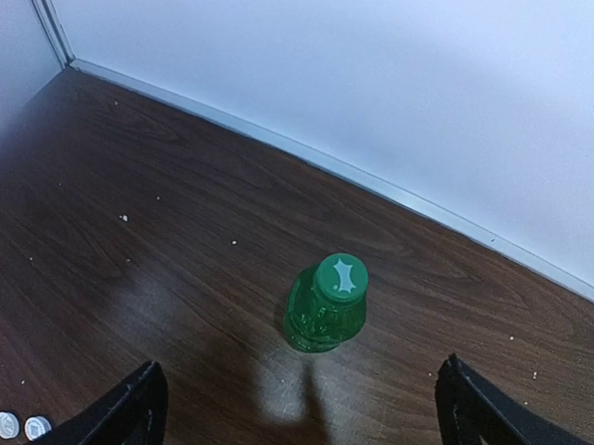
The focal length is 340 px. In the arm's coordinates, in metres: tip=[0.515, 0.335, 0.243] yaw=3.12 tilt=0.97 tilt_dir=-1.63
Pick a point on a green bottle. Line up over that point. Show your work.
Green bottle: at (326, 303)
Going straight down, the gripper lands at: (289, 390)
Gap right in the picture ≈ 0.018 m
Gap up in the picture ≈ 0.047 m
Picture right, in the arm's axes = (cos(yaw), sin(yaw)) = (cos(3.12), sin(3.12)) = (-1.000, 0.022)
Picture up, in the arm's axes = (-sin(yaw), cos(yaw)) = (-0.022, -1.000)
Move = gap right * picture right + gap up * picture up = 0.018 * (-1.000, 0.022) + 0.047 * (-0.022, -1.000) = (-0.019, -0.047) m
New position = tip + move = (0.515, 0.335) + (-0.019, -0.047) = (0.496, 0.288) m
Distance to move = sqrt((-0.019)^2 + (-0.047)^2) = 0.051 m
Lined up before moving (within 0.02 m)? 0.051 >= 0.02, so no
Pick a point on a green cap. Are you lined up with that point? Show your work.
Green cap: at (342, 273)
Going straight down, the gripper lands at: (289, 390)
Gap right in the picture ≈ 0.027 m
Gap up in the picture ≈ 0.062 m
Picture right, in the arm's axes = (cos(yaw), sin(yaw)) = (cos(3.12), sin(3.12)) = (-1.000, 0.022)
Picture up, in the arm's axes = (-sin(yaw), cos(yaw)) = (-0.022, -1.000)
Move = gap right * picture right + gap up * picture up = 0.027 * (-1.000, 0.022) + 0.062 * (-0.022, -1.000) = (-0.028, -0.061) m
New position = tip + move = (0.515, 0.335) + (-0.028, -0.061) = (0.487, 0.274) m
Distance to move = sqrt((-0.028)^2 + (-0.061)^2) = 0.067 m
Lined up (within 0.02 m)? 0.067 >= 0.02, so no
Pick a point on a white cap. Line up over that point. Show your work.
White cap: at (38, 424)
Going straight down, the gripper lands at: (289, 390)
Gap right in the picture ≈ -0.262 m
Gap up in the picture ≈ -0.077 m
Picture right, in the arm's axes = (cos(yaw), sin(yaw)) = (cos(3.12), sin(3.12)) = (-1.000, 0.022)
Picture up, in the arm's axes = (-sin(yaw), cos(yaw)) = (-0.022, -1.000)
Move = gap right * picture right + gap up * picture up = -0.262 * (-1.000, 0.022) + (-0.077) * (-0.022, -1.000) = (0.264, 0.071) m
New position = tip + move = (0.515, 0.335) + (0.264, 0.071) = (0.779, 0.406) m
Distance to move = sqrt(0.264^2 + 0.071^2) = 0.273 m
Lined up before moving (within 0.02 m)? 0.273 >= 0.02, so no
